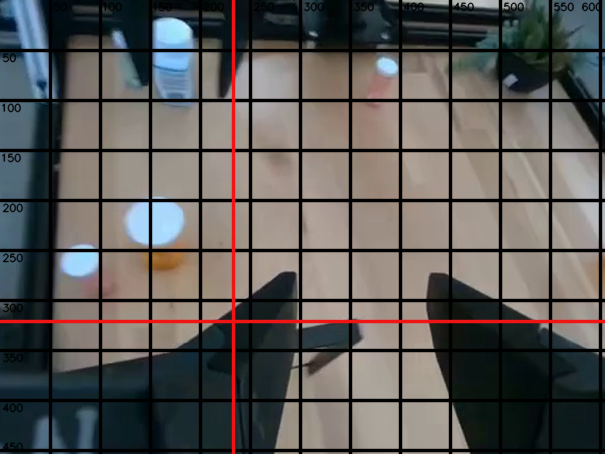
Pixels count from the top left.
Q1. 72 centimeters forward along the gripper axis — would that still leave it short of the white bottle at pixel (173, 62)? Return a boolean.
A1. false

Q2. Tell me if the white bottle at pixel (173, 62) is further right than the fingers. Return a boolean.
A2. false

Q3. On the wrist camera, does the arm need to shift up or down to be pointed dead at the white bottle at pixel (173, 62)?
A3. up

